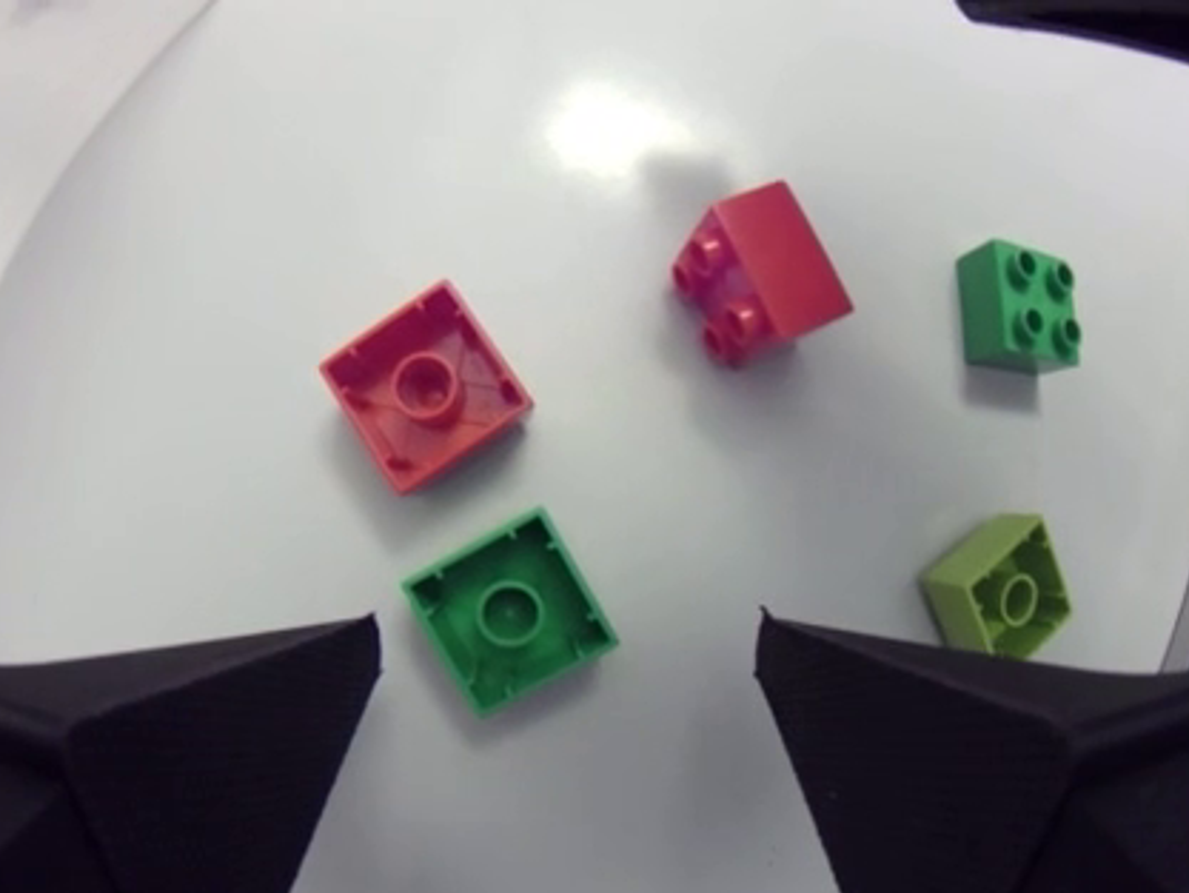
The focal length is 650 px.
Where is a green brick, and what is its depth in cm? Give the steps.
Pixel: (508, 609)
Edge pixels: (472, 546), (547, 681)
Apparent size = sqrt((547 - 472)^2 + (681 - 546)^2) = 154 px
Real size ≈ 3.1 cm
Depth = focal length * real size / apparent size = 650 * 3.1 / 154 = 13.1 cm
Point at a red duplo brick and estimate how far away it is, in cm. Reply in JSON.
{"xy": [754, 269], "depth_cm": 11.9}
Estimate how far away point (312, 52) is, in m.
0.147
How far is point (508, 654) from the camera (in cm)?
13.0
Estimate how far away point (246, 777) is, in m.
0.064
